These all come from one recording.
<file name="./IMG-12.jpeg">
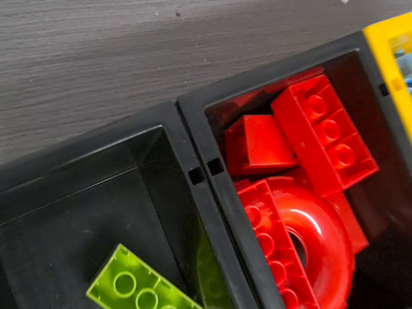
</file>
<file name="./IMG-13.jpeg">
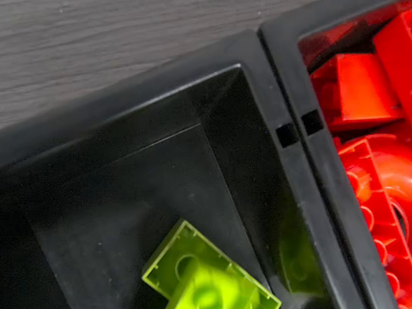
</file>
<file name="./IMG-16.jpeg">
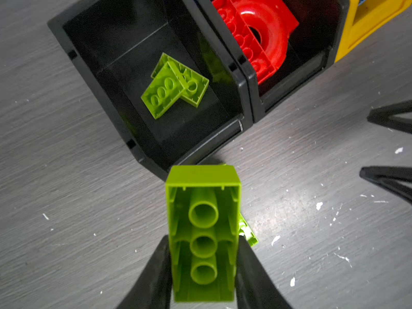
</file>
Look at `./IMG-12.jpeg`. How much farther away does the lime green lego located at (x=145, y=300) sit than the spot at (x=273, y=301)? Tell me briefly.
2.6 centimetres more distance.
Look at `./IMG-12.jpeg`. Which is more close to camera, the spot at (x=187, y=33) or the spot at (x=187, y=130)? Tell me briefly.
The spot at (x=187, y=130).
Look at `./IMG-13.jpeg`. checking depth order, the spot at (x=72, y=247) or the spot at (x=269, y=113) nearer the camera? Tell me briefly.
I'd say the spot at (x=269, y=113).
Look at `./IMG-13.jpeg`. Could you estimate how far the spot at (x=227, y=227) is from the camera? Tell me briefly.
About 17.4 centimetres.
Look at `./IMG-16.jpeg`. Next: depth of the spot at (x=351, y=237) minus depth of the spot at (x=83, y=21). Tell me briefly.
The gap is 9.9 centimetres.
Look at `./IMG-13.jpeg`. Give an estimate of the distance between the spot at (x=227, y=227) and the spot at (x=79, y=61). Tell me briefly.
They're about 11.3 centimetres apart.
